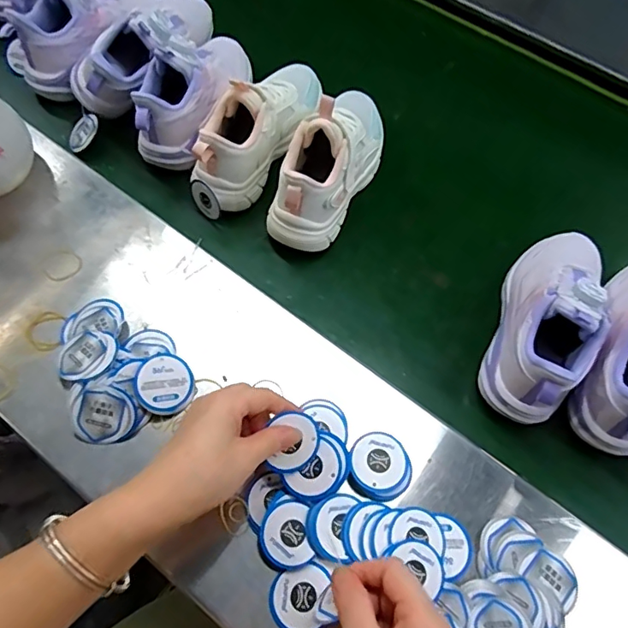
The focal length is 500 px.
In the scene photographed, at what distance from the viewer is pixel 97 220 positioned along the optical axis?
53.5 cm

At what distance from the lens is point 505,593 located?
385mm

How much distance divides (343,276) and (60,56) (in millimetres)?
444

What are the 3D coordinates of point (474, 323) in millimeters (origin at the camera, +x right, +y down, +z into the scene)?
(168, 10, 526)

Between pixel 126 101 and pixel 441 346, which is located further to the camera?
pixel 126 101

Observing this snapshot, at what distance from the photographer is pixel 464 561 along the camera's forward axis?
40.0 cm

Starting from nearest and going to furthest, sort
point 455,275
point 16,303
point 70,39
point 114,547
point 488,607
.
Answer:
1. point 114,547
2. point 488,607
3. point 16,303
4. point 455,275
5. point 70,39

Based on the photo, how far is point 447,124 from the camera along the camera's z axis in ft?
2.244

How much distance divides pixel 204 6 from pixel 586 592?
0.769 m

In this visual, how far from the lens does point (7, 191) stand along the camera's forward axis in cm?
54.2

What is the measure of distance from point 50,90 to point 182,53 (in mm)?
197

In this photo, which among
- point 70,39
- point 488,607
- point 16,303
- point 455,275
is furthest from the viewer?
point 70,39

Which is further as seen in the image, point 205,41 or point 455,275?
point 205,41

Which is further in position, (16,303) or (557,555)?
(16,303)

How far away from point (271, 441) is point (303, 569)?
10.7 centimetres

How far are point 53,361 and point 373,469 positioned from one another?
299mm

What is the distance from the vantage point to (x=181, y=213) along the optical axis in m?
0.588

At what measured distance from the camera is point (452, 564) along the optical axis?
15.70 inches

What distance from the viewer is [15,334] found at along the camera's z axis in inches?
18.60

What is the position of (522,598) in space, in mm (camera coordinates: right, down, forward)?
(159, 217, 385)

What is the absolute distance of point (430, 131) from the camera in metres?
0.676

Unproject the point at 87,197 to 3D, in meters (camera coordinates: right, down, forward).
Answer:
(-0.243, -0.125, 0.541)

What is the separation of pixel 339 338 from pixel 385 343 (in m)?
0.048
